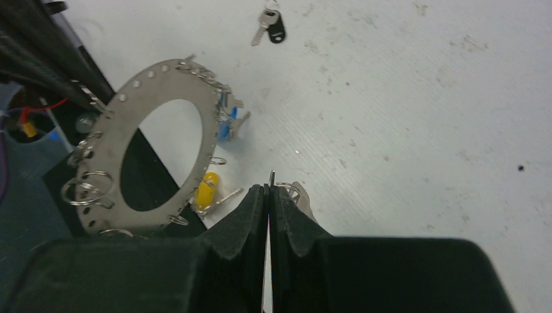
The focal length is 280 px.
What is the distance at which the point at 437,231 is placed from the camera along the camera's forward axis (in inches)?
10.60

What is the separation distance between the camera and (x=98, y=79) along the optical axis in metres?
0.136

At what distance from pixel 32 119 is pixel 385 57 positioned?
1.479ft

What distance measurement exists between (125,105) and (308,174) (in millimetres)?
196

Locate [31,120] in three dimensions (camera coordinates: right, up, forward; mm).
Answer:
(-316, 47, 364)

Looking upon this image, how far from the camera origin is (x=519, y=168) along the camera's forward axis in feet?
0.890

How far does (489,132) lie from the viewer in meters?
0.284

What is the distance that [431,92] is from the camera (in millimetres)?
303

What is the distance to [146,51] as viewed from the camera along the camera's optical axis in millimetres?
379

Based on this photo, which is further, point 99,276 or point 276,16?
point 276,16

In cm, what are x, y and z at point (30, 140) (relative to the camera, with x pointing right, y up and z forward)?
(-32.4, 2.1, 37.1)

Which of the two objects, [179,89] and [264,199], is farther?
[179,89]

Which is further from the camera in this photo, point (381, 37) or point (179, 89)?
point (381, 37)

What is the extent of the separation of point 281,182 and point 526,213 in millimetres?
233

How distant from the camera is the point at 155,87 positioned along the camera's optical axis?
0.549 ft

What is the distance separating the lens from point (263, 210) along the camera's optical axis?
117 mm

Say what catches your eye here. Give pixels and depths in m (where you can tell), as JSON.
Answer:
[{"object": "silver key", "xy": [302, 199], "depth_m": 0.297}, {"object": "black-headed key", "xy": [271, 26], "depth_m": 0.353}, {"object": "blue-headed key", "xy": [225, 124]}, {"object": "keyring", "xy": [124, 134]}, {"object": "yellow-headed key", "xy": [206, 189]}]

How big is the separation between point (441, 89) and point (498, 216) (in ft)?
0.456
